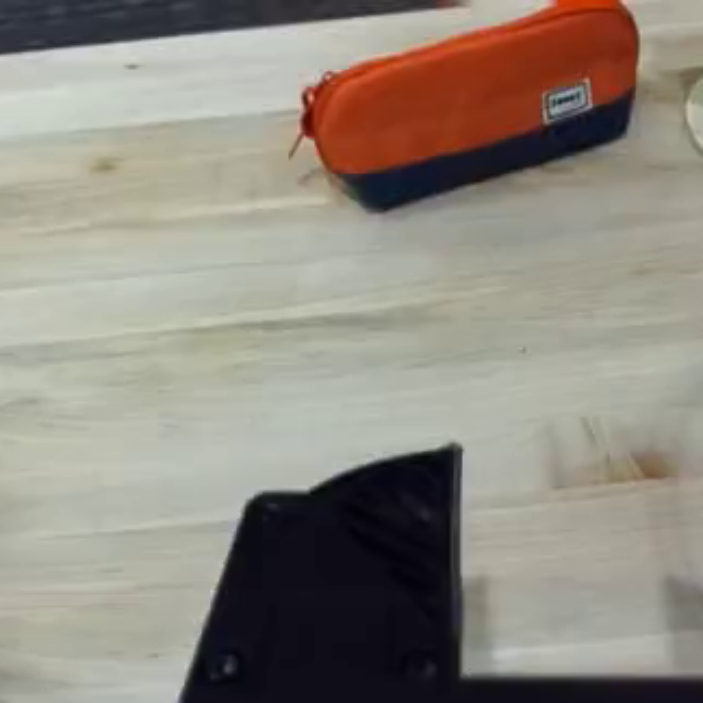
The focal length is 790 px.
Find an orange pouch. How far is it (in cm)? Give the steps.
Location: (471, 98)
Edge pixels: (317, 154), (638, 53)
Size in pixels = √((638 − 317)² + (154 − 53)²) = 337 px
Real size ≈ 23.1 cm
Depth = focal length × real size / size in pixels = 790 × 23.1 / 337 = 54.2 cm
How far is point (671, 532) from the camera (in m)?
0.478
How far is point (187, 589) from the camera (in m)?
0.482
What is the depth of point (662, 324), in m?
0.530
